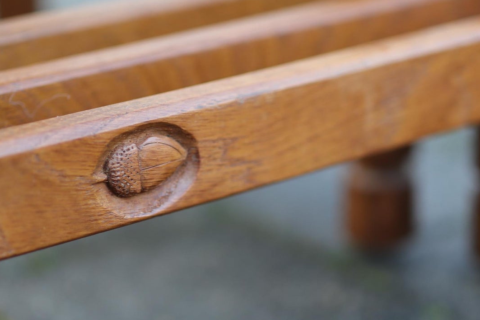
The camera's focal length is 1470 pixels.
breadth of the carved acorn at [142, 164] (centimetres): 1.7
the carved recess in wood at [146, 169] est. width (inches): 1.1
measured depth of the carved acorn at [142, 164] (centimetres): 47.8
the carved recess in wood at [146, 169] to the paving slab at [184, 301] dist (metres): 0.252
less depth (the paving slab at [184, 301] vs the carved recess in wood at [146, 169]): carved recess in wood
